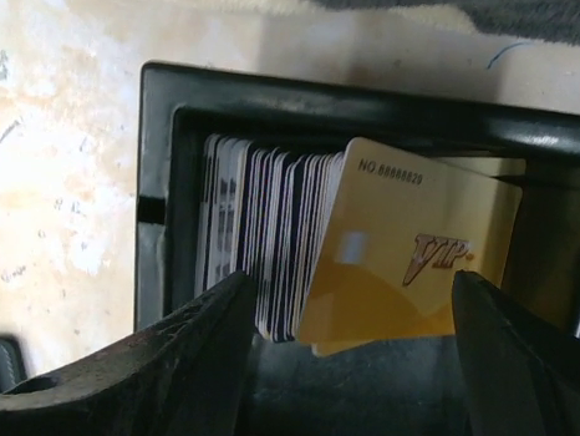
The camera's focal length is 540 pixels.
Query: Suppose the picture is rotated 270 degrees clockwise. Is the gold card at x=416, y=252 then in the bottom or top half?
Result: top
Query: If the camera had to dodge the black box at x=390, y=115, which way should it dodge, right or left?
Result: left
